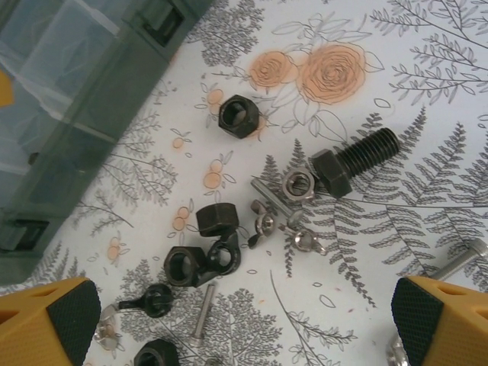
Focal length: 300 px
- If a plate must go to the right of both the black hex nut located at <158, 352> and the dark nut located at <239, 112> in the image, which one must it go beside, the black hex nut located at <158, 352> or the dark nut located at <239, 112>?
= the dark nut
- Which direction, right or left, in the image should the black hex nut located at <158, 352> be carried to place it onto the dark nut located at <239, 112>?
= right
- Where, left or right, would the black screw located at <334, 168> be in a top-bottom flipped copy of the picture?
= right
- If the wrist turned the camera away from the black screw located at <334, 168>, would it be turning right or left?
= left
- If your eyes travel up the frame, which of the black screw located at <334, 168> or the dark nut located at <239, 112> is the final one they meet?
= the dark nut
